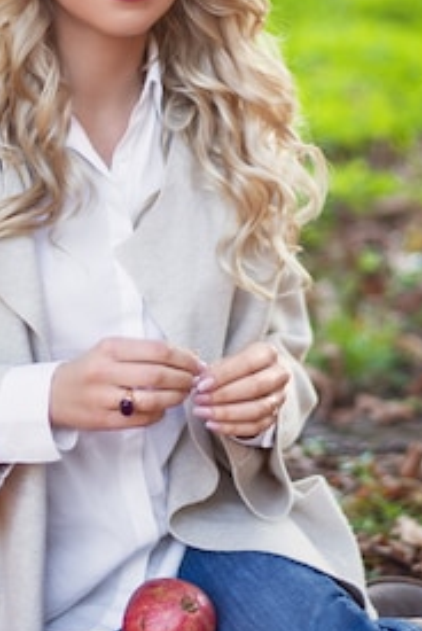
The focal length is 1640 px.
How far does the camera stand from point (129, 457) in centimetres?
285

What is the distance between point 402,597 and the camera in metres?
3.40

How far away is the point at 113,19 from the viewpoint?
2848mm

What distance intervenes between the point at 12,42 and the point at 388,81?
21.0 ft

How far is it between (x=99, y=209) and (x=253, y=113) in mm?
402

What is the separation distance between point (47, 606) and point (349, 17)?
8534 millimetres

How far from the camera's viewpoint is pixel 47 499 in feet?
8.93

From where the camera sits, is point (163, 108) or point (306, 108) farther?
point (306, 108)

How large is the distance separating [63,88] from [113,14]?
0.53 ft

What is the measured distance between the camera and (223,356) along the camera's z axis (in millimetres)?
2952

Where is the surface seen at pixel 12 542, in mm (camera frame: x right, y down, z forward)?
(-318, 364, 2666)

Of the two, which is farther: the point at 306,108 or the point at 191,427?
the point at 306,108

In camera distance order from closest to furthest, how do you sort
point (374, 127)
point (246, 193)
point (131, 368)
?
point (131, 368) → point (246, 193) → point (374, 127)

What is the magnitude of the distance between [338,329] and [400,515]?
1.35 meters

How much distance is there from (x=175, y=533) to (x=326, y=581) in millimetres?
282

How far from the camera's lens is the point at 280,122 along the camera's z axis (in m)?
3.14

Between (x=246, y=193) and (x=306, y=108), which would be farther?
(x=306, y=108)

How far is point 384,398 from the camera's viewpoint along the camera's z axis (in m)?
5.10

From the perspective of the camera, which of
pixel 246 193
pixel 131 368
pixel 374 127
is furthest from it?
pixel 374 127

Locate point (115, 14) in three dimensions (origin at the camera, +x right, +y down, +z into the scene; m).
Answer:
(-0.17, -0.52, 2.85)

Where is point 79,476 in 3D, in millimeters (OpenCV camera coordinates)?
(-225, 274, 2828)

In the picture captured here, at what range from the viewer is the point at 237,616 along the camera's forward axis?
285 cm

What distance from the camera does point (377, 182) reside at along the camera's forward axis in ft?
23.5
